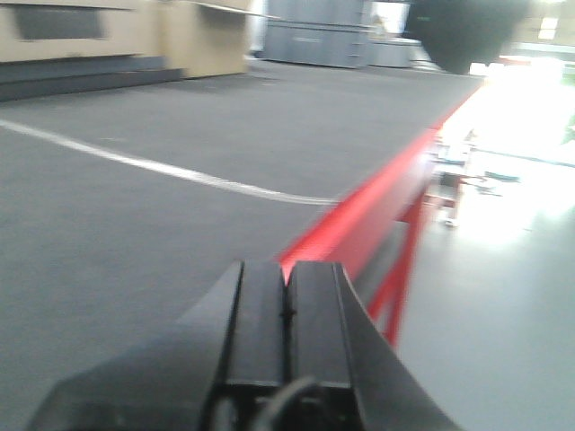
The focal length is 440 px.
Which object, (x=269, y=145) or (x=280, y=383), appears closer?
(x=280, y=383)

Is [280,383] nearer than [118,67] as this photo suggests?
Yes

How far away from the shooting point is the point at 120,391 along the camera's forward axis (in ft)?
0.21

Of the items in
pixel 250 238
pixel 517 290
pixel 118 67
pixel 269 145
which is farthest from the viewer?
pixel 517 290

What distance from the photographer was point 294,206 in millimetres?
530

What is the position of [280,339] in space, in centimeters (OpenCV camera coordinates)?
(0.0, 3.0, 9.0)

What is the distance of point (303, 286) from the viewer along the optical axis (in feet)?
0.35

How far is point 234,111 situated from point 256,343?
37.10 inches

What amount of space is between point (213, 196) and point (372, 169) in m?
0.27

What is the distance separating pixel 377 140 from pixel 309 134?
5.08 inches

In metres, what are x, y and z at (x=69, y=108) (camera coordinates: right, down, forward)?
(-0.441, -0.180, 0.937)

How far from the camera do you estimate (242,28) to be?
165.4cm

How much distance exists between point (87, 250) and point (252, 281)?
1.110ft

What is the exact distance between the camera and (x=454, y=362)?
138.4cm

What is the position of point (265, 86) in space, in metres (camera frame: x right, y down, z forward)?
(-0.044, -0.341, 1.410)

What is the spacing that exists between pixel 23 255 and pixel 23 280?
43 millimetres

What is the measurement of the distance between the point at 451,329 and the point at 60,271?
1.45 meters

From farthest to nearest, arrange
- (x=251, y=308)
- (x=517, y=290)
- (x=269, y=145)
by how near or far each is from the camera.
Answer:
1. (x=517, y=290)
2. (x=269, y=145)
3. (x=251, y=308)

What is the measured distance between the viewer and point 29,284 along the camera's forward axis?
35.2 cm

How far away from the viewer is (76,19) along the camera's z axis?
3.472 ft

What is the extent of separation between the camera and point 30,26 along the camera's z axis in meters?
0.96

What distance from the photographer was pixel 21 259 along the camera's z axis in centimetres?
38.4

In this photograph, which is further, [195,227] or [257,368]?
[195,227]
